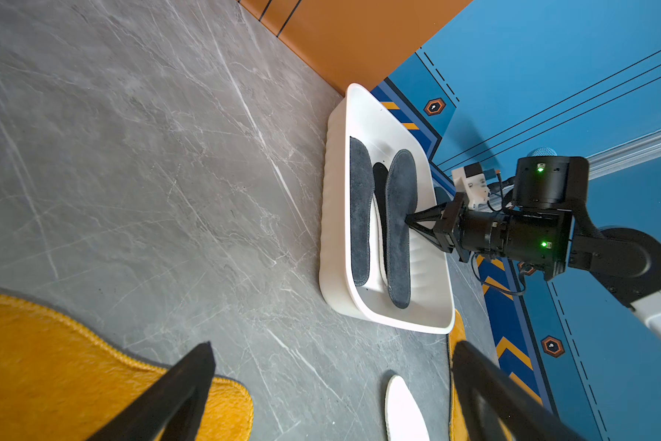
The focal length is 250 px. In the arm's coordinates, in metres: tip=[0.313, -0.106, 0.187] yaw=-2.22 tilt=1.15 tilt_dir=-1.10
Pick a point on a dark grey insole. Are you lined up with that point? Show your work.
Dark grey insole: pixel (361, 167)
Spot straight below the gripper: (191, 358)
Offset right in the image ~ 0.200 m
Offset up in the image ~ 0.277 m
Image right, in the arm's axes = (cos(yaw), sin(yaw)) = (cos(-2.22), sin(-2.22)) = (-0.605, -0.797)
Image up, in the arm's axes = (-sin(yaw), cos(yaw)) = (0.797, -0.605)
Move = offset right * image right + offset up * image up = 0.200 * (-0.605, -0.797) + 0.277 * (0.797, -0.605) = (0.100, -0.327) m
Goal = tip + move = (0.313, -0.106) + (0.100, -0.327) = (0.413, -0.433) m
Distance to move = sqrt(0.100**2 + (-0.327)**2) = 0.342 m
Lined up (within 0.02 m)? 0.342 >= 0.02, so no
